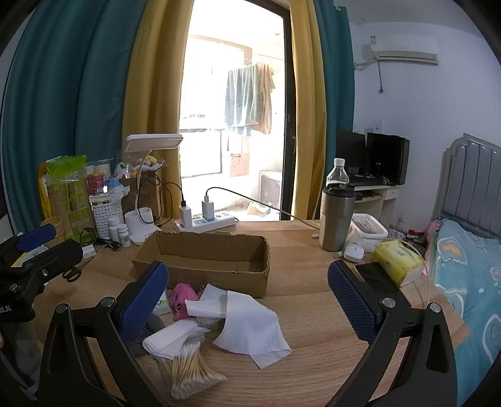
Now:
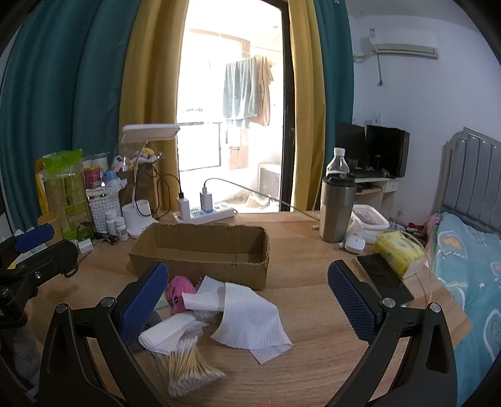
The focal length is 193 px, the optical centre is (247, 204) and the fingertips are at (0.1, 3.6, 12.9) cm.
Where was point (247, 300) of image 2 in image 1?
[249, 308]
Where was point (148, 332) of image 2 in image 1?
[152, 338]
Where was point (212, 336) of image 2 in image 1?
[214, 342]
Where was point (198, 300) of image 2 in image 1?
[200, 307]
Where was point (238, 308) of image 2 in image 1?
[240, 315]
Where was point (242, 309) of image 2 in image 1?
[244, 316]
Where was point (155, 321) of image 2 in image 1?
[158, 326]
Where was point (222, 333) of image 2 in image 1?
[224, 339]
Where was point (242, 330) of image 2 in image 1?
[243, 336]
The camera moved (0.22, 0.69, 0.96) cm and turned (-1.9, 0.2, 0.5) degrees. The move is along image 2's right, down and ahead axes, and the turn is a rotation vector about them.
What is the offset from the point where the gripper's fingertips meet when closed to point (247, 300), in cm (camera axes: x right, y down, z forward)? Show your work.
Match in image 1: (249, 308)
Lens distortion: too large to triangulate
Depth ≈ 23.2 cm
Right of the camera ≈ 0.1 cm
Down from the camera ≈ 12.6 cm
From the fingertips = (right, down, depth) - fingertips = (0.1, 12.6, 23.2) - (0.1, 3.6, 12.9) = (0.0, 9.0, 10.3) cm
Between the fingers? no
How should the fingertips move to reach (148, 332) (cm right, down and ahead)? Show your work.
Match in image 1: (152, 338)
Lens distortion: too large to triangulate
Depth ≈ 18.0 cm
Right of the camera ≈ -12.5 cm
Down from the camera ≈ 16.2 cm
From the fingertips = (right, down, depth) - fingertips = (-12.5, 16.2, 18.0) - (0.1, 3.6, 12.9) = (-12.6, 12.6, 5.1) cm
Between the fingers? no
